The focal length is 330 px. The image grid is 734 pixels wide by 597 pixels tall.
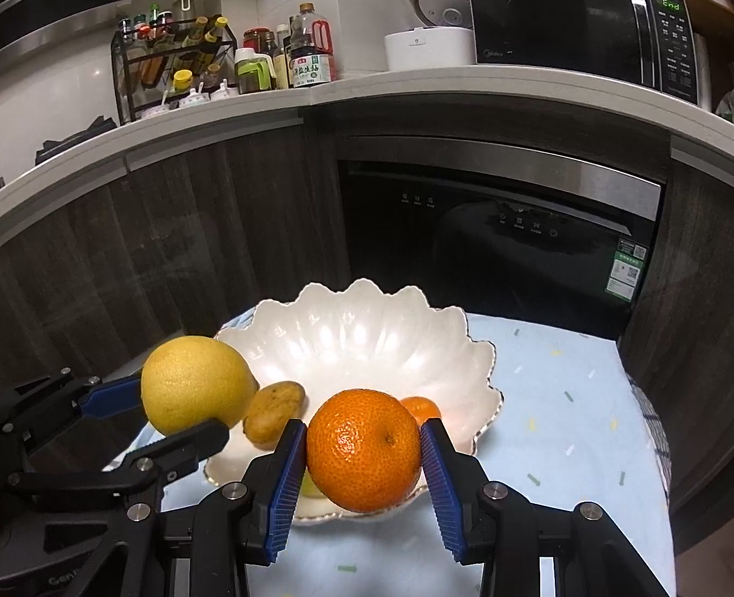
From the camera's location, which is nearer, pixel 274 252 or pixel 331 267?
pixel 274 252

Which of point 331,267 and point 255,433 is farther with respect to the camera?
point 331,267

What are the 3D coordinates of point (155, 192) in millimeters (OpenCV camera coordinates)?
(-338, -182, 442)

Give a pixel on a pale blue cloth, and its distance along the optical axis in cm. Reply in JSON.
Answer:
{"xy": [564, 427], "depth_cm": 26.8}

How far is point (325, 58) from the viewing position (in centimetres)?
60.9

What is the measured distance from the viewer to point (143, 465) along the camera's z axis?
9.2 cm

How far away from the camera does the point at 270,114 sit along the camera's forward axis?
0.55 m

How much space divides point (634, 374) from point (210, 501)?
1.849 feet

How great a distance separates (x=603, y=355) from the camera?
13.14 inches

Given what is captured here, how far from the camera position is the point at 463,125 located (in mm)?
437

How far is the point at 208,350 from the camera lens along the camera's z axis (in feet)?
0.47

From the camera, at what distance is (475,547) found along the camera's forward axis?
5.6 centimetres

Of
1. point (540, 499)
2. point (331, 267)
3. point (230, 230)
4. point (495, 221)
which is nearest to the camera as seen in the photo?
point (540, 499)

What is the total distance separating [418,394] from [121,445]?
0.59 metres

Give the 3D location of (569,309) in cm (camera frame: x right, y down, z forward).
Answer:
(31.0, 0.9, 44.6)

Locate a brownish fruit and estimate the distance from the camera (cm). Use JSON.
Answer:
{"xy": [273, 414], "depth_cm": 27.0}

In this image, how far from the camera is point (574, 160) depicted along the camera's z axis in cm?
34.6

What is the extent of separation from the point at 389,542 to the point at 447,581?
0.06 meters

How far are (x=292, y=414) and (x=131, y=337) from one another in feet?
1.31
